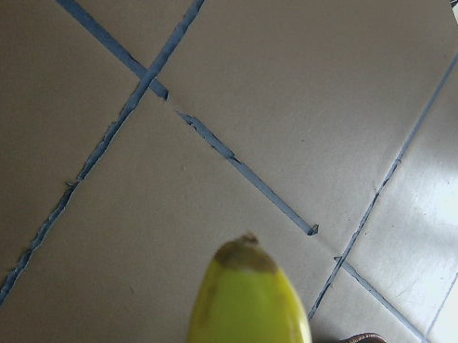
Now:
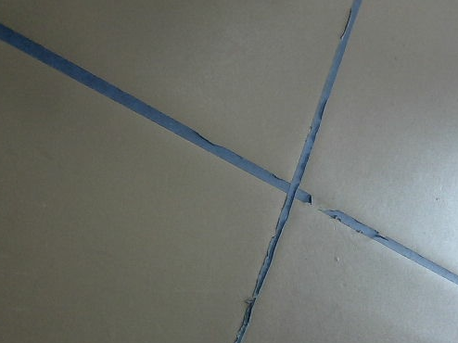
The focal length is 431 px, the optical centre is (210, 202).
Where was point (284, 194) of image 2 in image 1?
[137, 79]
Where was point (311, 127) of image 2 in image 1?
[184, 16]
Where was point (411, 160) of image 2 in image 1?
[285, 92]
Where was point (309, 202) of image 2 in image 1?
[164, 98]
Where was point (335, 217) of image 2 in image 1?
[190, 124]
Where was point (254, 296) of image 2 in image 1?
[77, 180]
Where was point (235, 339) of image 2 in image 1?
[46, 221]
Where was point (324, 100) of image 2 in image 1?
out of view
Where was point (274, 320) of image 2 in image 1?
[97, 212]
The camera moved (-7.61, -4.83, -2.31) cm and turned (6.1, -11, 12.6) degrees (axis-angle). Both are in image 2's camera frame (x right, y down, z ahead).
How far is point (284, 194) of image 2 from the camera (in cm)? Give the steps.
In image 1: (137, 79)
Lens distortion: small
With the camera's turn undone = (137, 79) rotated by (-6.1, 11, -12.6) degrees = (201, 138)
Disparity in x = 201 − 284 = -83 px
Pixels from centre = 201 − 210 = -9 px
Depth = (focal length × move right − pixels from centre × move ahead) / disparity = (431 × (-7.61) − (-9) × (-2.31)) / (-83) = (-3279.91 − 20.79) / (-83) = -3300.7 / (-83) = 39.8 cm
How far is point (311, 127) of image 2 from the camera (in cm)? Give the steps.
In image 1: (184, 16)
Lens distortion: small
With the camera's turn undone = (184, 16) rotated by (-6.1, 11, -12.6) degrees = (232, 69)
Disparity in x = 232 − 311 = -79 px
Pixels from centre = 232 − 210 = 22 px
Depth = (focal length × move right − pixels from centre × move ahead) / disparity = (431 × (-7.61) − 22 × (-2.31)) / (-79) = (-3279.91 − (-50.82)) / (-79) = -3229.09 / (-79) = 40.9 cm
